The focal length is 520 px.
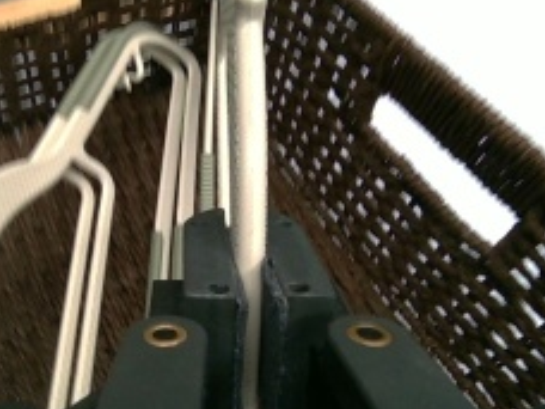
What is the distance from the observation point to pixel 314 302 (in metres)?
0.079

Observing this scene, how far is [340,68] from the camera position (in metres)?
0.257

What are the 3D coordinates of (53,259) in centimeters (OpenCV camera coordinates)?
(-11.3, 2.9, 25.4)

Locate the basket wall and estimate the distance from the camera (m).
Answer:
(443,247), 0.244 m

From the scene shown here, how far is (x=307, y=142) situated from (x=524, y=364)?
0.149 m

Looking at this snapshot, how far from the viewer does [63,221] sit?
26.7 centimetres

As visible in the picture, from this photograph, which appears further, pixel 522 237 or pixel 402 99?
pixel 402 99

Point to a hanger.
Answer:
(249, 116)

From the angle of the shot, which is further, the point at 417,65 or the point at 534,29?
the point at 534,29

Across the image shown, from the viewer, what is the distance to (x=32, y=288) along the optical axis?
24.2cm

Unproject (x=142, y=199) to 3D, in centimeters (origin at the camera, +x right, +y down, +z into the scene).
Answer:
(-7.4, -0.3, 28.7)

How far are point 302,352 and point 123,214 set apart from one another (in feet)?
0.717

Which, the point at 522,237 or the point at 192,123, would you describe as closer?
the point at 522,237

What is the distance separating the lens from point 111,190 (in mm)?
285

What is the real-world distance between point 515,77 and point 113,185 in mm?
314

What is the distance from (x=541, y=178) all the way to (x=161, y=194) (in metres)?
0.180

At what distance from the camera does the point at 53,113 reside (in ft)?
1.014

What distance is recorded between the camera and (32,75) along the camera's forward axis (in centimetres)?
28.3

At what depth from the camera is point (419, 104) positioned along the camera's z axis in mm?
226
